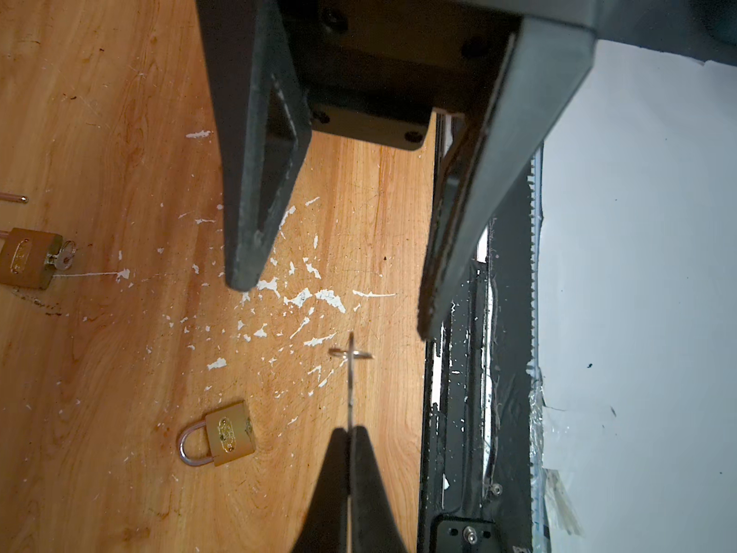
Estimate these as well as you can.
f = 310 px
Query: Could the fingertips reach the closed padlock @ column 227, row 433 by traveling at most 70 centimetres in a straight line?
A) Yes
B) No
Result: A) Yes
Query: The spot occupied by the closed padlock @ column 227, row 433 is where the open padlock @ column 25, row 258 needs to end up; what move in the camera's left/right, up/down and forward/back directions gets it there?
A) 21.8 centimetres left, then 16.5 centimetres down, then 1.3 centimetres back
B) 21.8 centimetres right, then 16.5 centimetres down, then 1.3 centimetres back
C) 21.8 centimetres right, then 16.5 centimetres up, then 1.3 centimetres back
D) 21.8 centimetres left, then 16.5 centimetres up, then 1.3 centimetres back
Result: B) 21.8 centimetres right, then 16.5 centimetres down, then 1.3 centimetres back
